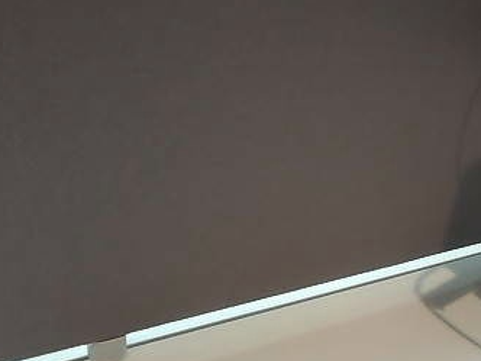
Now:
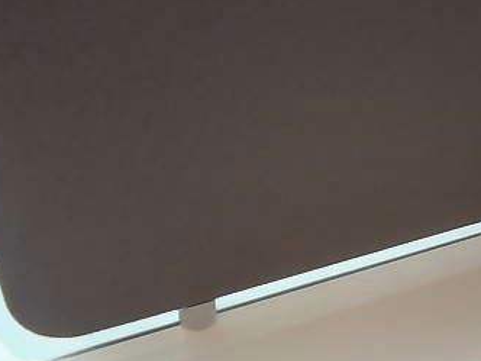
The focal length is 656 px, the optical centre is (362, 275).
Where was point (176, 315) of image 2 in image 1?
[84, 350]
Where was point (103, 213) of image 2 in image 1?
[13, 249]
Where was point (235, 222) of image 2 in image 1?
[149, 260]
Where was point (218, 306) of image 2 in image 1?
[128, 341]
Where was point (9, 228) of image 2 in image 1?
out of view
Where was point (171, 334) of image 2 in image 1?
out of view
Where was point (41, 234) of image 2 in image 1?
out of view
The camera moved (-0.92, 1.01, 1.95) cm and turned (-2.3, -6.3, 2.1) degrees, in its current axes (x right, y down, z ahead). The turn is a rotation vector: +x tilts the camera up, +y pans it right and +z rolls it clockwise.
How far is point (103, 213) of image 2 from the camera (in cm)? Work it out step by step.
Match in image 1: (13, 249)
Lens distortion: small
Corrected for the turn = (13, 249) rotated by (2.3, 6.3, -2.1) degrees = (99, 235)
Disparity in y = 235 - 213 = 22 px
Pixels from centre = 235 - 275 = -40 px
Depth = (focal length × move down - pixels from centre × move ahead) / disparity = (656 × 1.01 - (-40) × 1.95) / 22 = (662.56 - (-78)) / 22 = 740.56 / 22 = 33.7 cm
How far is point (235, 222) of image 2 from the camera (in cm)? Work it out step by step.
Match in image 1: (149, 260)
Lens distortion: small
Corrected for the turn = (149, 260) rotated by (2.3, 6.3, -2.1) degrees = (225, 241)
Disparity in y = 241 - 222 = 19 px
Pixels from centre = 241 - 275 = -34 px
Depth = (focal length × move down - pixels from centre × move ahead) / disparity = (656 × 1.01 - (-34) × 1.95) / 19 = (662.56 - (-66.3)) / 19 = 728.86 / 19 = 38.4 cm
